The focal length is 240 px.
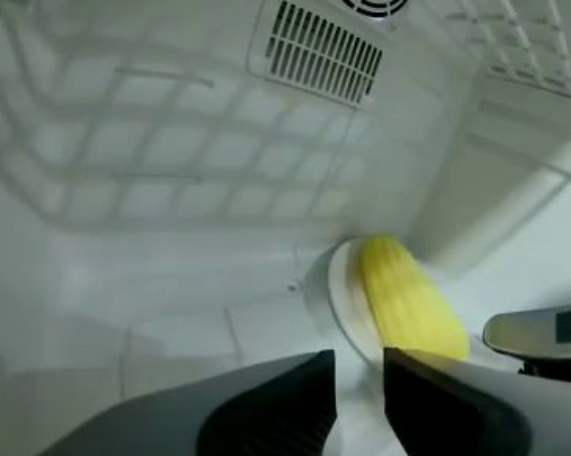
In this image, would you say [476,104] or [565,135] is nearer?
[565,135]

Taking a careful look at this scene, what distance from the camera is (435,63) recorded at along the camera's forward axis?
16.5 centimetres

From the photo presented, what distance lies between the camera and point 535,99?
127 millimetres

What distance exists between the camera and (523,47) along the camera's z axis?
9.3 centimetres

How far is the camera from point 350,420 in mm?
108

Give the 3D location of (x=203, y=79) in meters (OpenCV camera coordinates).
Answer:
(-0.052, -0.086, 0.132)

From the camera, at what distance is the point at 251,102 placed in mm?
149

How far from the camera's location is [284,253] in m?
0.217

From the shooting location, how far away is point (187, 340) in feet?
0.463

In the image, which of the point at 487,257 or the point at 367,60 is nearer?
the point at 367,60

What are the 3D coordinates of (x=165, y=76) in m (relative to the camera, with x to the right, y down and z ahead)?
(-0.072, -0.084, 0.123)

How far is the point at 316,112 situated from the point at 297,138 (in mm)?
24

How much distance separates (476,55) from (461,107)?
2.33 inches

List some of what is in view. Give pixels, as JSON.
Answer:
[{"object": "yellow corn cob", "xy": [400, 296]}, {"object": "white plate", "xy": [345, 293]}]

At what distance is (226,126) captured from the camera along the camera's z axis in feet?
0.496

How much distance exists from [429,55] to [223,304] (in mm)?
269

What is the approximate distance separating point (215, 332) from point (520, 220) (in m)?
0.276
